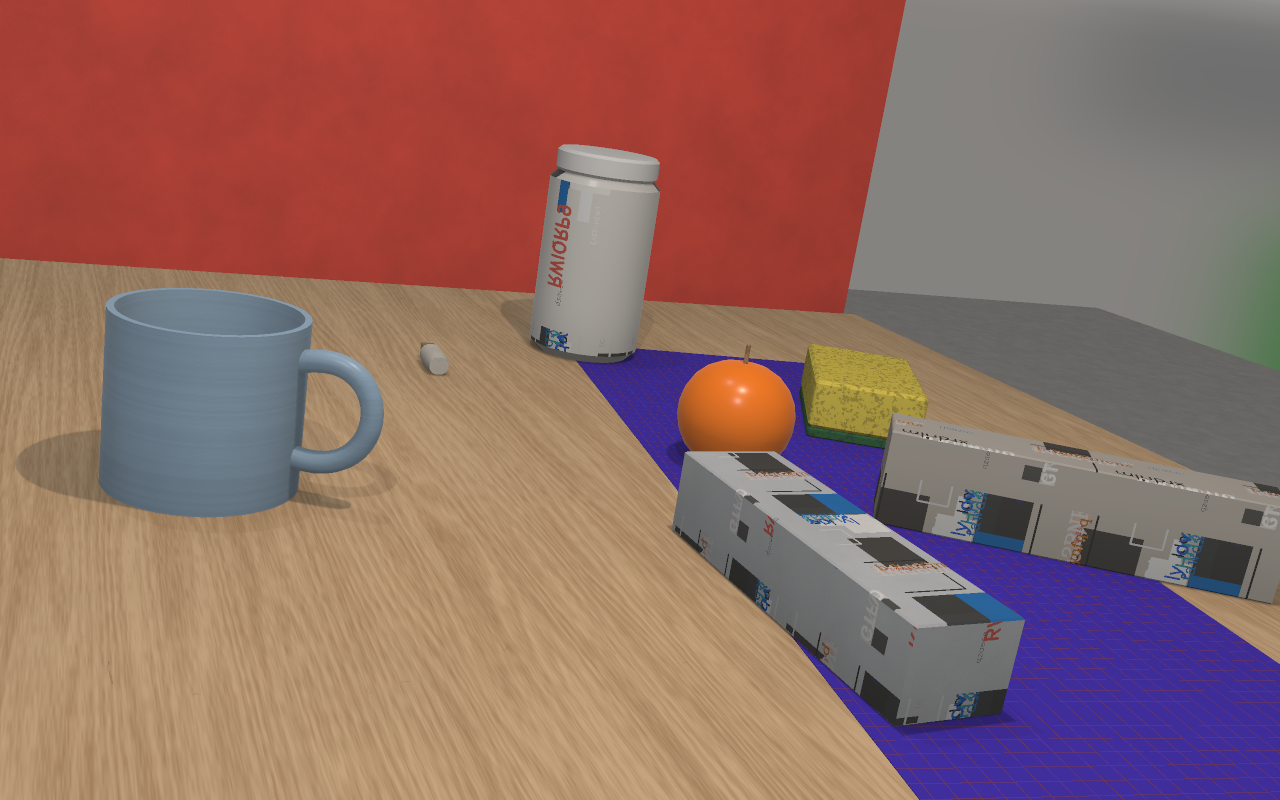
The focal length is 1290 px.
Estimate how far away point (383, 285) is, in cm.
100.6
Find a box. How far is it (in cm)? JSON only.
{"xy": [849, 588], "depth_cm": 46.8}
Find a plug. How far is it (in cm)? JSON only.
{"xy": [433, 358], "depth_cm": 77.8}
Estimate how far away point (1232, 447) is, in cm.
415.1
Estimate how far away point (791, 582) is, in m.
0.502
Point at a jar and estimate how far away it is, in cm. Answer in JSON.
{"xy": [595, 253], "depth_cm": 84.4}
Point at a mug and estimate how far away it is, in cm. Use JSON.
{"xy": [216, 402], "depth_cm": 51.4}
